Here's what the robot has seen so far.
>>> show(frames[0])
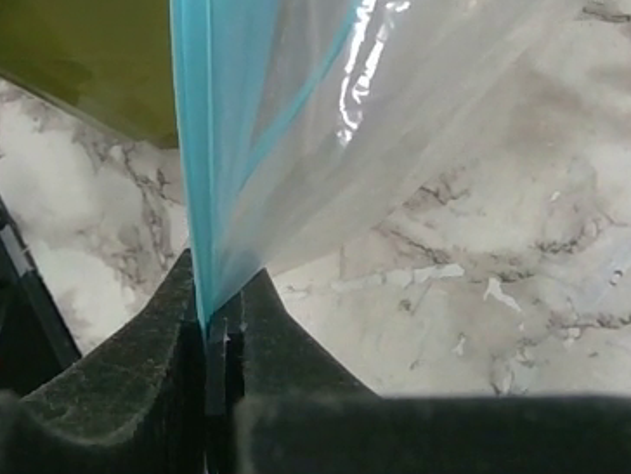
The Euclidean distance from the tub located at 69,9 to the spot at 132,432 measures 29.4 cm.
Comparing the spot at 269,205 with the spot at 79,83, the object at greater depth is the spot at 79,83.
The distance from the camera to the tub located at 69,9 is 31.5 cm.
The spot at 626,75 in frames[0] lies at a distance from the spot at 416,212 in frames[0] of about 10.1 cm.
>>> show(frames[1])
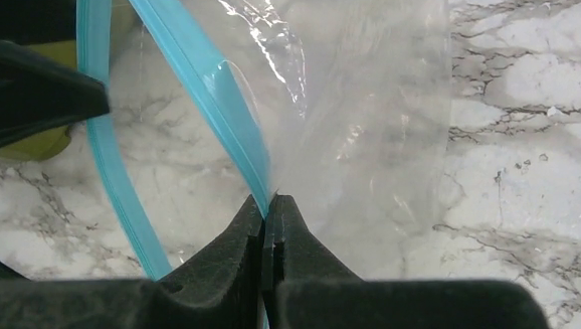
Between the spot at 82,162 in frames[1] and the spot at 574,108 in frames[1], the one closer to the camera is the spot at 574,108 in frames[1].
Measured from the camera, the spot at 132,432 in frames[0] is 6.1 cm away.
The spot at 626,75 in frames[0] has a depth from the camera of 30.6 cm.
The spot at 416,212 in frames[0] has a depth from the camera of 33.6 cm.
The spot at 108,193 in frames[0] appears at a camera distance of 46.0 cm.
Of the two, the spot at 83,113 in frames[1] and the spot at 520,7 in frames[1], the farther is the spot at 520,7 in frames[1].
